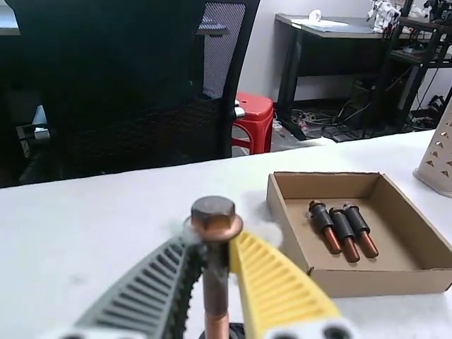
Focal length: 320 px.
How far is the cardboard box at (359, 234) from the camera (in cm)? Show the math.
Physical size ~ 15.7 cm
Endpoints: (283, 234), (440, 234)
Size in pixels = 440 - 283 = 157 px
Distance = focal length * physical size / size in pixels = 320 * 15.7 / 157 = 32.0 cm
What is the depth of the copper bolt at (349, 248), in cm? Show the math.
Physical size ~ 2.7 cm
Endpoints: (345, 238), (354, 262)
Size in pixels = sqrt((354 - 345)**2 + (262 - 238)**2) = 26 px
Distance = focal length * physical size / size in pixels = 320 * 2.7 / 26 = 33.2 cm
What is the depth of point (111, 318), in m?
0.081
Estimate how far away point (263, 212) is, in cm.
40.3
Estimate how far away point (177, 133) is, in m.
0.793
